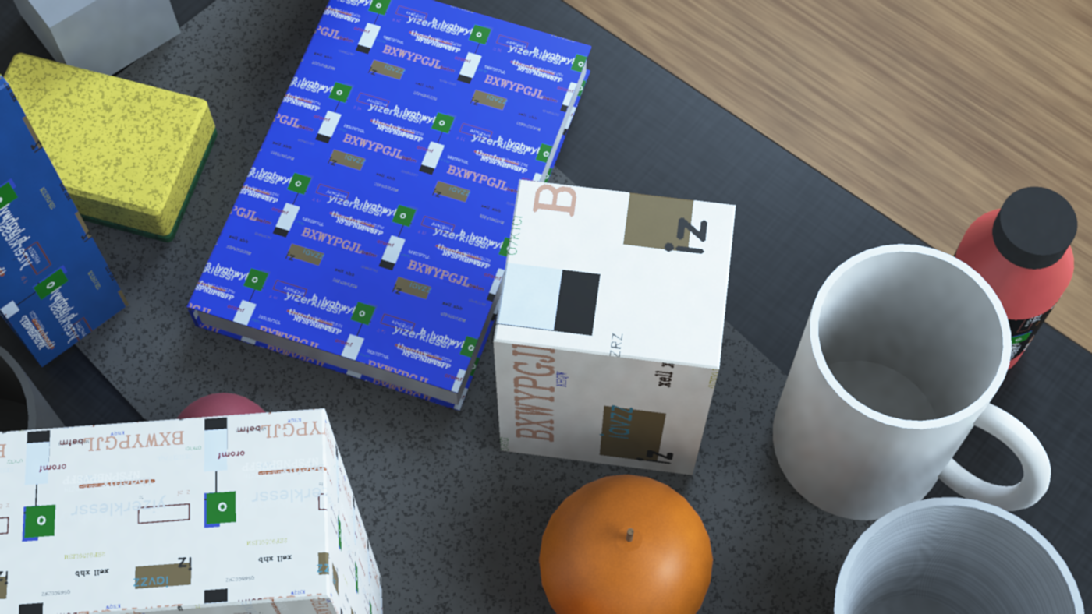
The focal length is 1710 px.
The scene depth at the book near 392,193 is 765 mm.
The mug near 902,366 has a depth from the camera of 743 mm.
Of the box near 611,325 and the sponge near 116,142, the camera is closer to the box.
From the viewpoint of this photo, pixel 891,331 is 719 mm away.
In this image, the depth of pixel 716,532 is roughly 724 mm.
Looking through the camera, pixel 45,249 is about 687 mm away.
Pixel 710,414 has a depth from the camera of 746 mm.
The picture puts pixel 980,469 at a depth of 738 mm.
